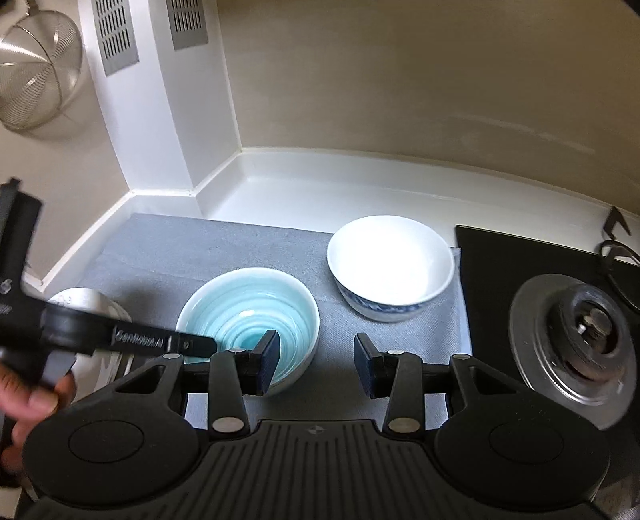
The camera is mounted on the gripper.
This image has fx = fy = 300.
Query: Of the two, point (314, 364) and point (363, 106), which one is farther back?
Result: Point (363, 106)
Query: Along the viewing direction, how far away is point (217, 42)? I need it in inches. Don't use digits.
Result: Fourteen inches
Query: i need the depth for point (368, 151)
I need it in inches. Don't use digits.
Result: Eighteen inches
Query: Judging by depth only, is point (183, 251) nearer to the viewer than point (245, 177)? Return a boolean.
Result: True
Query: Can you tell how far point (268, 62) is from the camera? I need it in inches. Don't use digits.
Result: Fifteen inches
